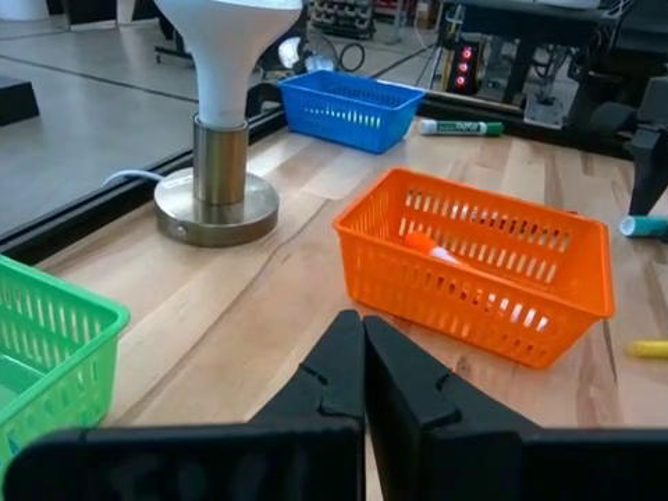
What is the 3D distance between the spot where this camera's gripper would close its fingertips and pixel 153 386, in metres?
0.153

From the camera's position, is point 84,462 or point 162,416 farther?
point 162,416

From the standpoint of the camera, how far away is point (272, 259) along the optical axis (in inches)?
12.83

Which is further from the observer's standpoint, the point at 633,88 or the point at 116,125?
the point at 116,125

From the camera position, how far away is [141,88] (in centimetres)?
339.8

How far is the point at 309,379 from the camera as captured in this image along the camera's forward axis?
0.234ft

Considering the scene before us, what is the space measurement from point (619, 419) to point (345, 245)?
0.171m

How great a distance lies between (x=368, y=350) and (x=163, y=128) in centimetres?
298.5

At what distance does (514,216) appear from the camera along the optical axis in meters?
0.316

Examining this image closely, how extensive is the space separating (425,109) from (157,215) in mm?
463

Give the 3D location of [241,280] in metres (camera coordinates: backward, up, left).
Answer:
(-0.301, -0.020, 0.062)

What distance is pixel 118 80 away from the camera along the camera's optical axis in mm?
3504

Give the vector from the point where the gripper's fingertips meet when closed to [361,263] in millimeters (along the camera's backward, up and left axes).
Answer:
(-159, 12, -8)

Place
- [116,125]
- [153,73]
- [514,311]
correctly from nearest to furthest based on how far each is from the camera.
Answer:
[514,311] < [116,125] < [153,73]

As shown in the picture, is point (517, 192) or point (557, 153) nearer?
point (517, 192)

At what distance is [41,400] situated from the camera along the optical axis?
0.154 metres

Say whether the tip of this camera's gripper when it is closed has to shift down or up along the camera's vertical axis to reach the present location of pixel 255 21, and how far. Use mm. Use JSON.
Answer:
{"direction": "up", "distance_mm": 154}

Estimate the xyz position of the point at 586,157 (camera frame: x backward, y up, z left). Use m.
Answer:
(-0.586, 0.120, -0.326)

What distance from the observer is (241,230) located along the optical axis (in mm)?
333

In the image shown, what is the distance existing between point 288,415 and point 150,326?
217mm

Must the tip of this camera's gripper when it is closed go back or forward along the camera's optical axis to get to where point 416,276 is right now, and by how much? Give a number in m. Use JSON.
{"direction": "forward", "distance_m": 0.145}

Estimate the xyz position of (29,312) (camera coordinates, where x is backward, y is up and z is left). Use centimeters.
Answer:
(-20.7, -2.9, 14.3)

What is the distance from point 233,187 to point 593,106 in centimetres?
49.8

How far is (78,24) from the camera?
190.19 inches

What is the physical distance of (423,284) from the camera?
0.839 feet

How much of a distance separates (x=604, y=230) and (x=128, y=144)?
2.659m

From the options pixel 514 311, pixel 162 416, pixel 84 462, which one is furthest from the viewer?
pixel 514 311
